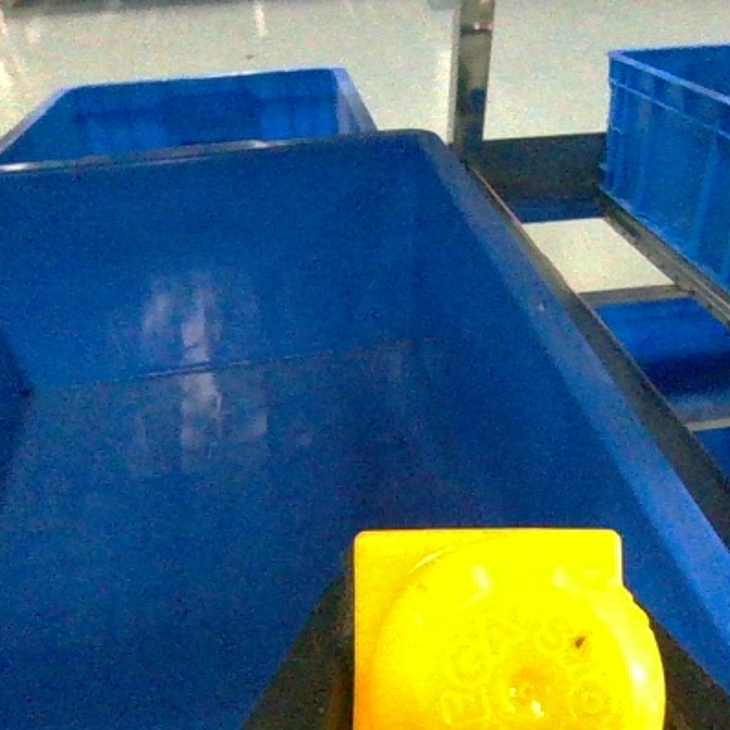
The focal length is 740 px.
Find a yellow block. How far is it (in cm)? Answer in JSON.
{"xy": [506, 703], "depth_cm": 6.4}
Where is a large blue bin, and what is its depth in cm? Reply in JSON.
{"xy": [72, 537], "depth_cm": 46.5}
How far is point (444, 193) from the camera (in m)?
0.448
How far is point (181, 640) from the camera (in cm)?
40.7
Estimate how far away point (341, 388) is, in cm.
57.0
